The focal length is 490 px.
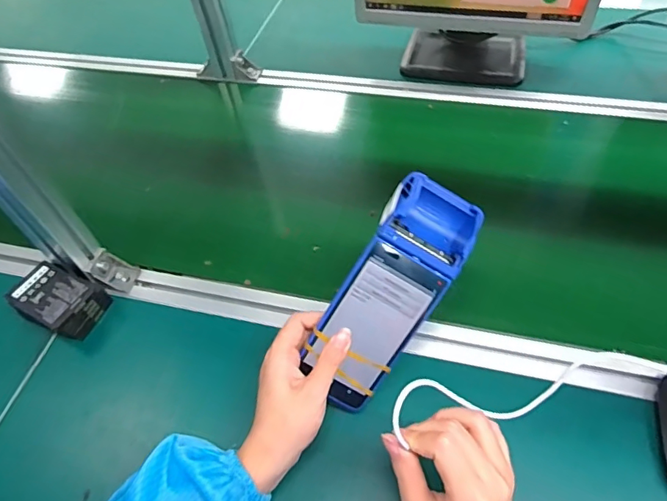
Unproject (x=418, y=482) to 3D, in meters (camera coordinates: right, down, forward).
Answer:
(0.064, 0.169, 0.366)

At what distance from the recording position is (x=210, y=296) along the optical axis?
623 mm

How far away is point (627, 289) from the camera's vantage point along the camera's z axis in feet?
1.815

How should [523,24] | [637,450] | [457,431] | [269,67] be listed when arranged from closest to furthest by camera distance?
1. [457,431]
2. [637,450]
3. [523,24]
4. [269,67]

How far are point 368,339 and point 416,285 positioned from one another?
6.9cm

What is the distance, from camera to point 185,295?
0.626 m

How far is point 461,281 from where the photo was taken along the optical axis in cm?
58.6

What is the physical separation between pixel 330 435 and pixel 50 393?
1.036 ft

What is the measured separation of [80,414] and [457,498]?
410 millimetres

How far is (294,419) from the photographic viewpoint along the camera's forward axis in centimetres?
42.5

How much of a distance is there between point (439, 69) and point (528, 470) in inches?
25.34

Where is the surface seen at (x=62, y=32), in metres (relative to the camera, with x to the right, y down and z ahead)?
(-0.730, -0.595, 1.311)

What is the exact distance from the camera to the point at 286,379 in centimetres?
43.9

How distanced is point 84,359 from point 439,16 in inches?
28.24

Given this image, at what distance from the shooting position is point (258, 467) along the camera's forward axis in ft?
1.371

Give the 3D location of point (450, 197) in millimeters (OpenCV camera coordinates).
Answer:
(108, -50, 440)

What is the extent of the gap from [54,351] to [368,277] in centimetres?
38.7

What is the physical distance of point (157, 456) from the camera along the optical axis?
1.434ft

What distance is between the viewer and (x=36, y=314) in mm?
547

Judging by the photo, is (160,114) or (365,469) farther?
(160,114)

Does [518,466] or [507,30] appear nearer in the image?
[518,466]

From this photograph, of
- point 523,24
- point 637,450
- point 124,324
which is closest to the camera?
point 637,450
